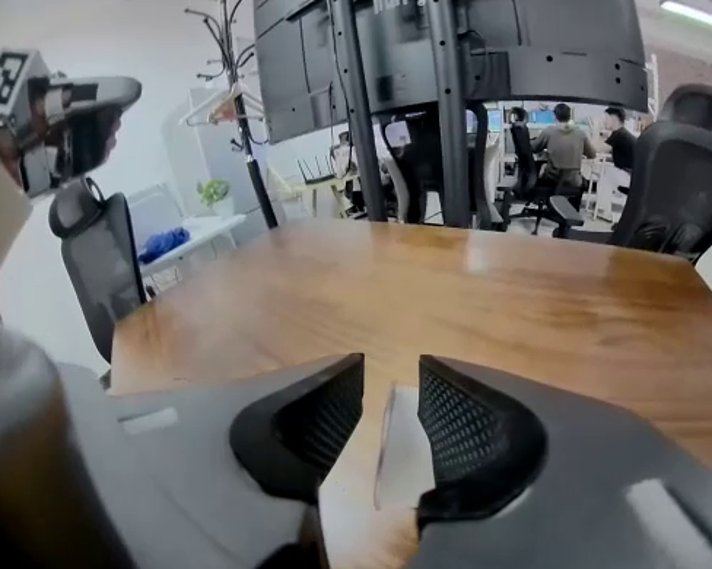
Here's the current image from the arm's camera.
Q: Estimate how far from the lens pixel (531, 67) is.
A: Maybe 212 mm.
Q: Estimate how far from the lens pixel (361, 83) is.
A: Maybe 354 mm.
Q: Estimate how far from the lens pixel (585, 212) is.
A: Maybe 1707 mm.
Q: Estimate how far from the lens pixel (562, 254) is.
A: Maybe 246 mm.
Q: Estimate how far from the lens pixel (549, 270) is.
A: Maybe 230 mm.
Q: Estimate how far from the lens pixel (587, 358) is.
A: Maybe 130 mm.
